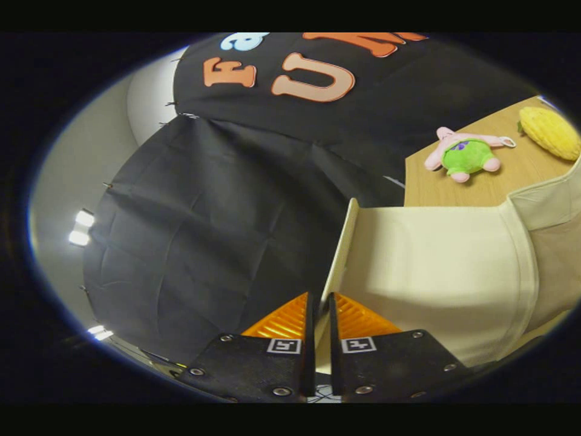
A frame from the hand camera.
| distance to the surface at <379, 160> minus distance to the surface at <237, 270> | 31.1 cm |
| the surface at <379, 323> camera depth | 9.1 cm |
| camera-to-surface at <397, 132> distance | 74.9 cm |
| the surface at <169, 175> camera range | 75.1 cm |
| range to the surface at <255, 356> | 6.2 cm |
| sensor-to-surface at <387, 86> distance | 54.1 cm |
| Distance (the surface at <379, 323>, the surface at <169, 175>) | 93.8 cm |
